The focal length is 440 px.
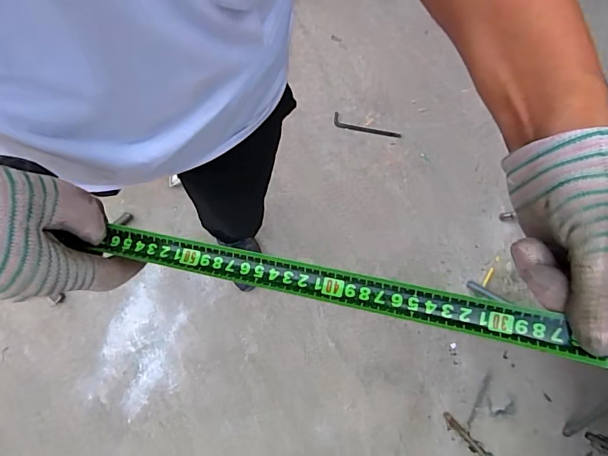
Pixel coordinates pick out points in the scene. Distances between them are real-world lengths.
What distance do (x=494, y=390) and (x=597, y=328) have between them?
1.27m

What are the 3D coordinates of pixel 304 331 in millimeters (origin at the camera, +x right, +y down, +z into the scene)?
(1, 305, 1272)

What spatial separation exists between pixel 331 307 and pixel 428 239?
37.9cm

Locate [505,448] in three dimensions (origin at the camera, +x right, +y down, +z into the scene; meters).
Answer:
(0.615, 0.674, 1.296)

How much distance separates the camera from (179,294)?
1.24 m

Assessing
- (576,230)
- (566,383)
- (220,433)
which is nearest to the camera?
(576,230)

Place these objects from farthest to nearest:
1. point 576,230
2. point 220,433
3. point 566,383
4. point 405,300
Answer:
point 566,383 > point 220,433 > point 405,300 > point 576,230

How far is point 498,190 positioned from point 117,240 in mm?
1323

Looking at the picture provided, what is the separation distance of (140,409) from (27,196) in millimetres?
1099

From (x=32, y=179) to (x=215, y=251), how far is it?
113 millimetres

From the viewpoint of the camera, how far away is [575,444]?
4.350ft

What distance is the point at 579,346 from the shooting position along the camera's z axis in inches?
9.23

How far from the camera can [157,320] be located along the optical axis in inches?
48.10

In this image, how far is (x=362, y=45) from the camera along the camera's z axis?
1.47 m

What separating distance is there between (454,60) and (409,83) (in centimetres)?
18.7

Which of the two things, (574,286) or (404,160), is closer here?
(574,286)

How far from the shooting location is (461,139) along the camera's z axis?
4.738ft

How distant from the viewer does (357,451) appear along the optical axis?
49.01 inches

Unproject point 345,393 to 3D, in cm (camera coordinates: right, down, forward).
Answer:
(12.3, 48.9, 126.2)

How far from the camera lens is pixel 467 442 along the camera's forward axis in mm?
1286

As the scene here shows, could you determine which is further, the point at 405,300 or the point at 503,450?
the point at 503,450

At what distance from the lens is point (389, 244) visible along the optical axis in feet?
4.47
